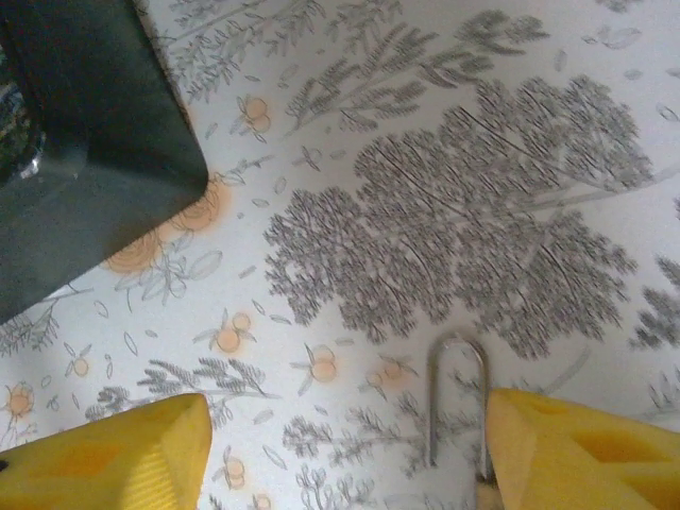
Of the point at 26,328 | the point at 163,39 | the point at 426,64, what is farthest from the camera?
the point at 26,328

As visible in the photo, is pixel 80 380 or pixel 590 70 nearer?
pixel 590 70

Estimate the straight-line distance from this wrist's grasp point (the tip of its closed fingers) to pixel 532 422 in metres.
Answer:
0.039

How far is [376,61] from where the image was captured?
175mm

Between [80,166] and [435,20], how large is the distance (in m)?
0.144

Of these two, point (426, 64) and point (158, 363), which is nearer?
point (426, 64)

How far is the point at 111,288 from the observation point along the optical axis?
8.34 inches

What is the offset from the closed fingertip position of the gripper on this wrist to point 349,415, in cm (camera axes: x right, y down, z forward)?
(0.1, 3.4, 8.5)

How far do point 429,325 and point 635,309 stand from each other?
75mm

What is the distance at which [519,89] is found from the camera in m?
0.160

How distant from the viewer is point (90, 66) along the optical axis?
14.7 centimetres

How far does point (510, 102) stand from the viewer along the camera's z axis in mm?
161

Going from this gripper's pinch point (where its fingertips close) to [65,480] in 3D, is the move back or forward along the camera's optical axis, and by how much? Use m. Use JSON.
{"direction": "back", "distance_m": 0.034}

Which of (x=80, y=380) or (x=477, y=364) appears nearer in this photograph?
(x=477, y=364)

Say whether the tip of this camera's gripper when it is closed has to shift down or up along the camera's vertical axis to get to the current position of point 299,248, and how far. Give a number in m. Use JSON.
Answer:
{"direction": "up", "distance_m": 0.039}

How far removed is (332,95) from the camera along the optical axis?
0.591 ft

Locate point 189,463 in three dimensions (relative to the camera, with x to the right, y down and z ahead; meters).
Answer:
(-0.031, 0.042, 0.083)

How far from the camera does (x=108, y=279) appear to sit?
0.212 m

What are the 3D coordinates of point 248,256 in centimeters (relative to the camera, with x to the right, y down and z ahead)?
(-4.4, 0.1, 19.1)

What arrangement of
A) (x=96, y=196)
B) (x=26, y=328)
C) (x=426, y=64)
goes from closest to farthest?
(x=96, y=196), (x=426, y=64), (x=26, y=328)

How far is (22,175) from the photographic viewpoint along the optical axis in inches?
4.65

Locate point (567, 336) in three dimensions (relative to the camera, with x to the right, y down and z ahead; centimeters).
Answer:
(8.5, 3.1, 15.6)

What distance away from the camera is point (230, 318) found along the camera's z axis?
0.194 meters

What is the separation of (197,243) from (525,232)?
0.477 feet

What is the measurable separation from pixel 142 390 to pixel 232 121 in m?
0.140

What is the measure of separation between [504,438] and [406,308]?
8.8 cm

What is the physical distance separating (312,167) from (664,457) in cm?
15.2
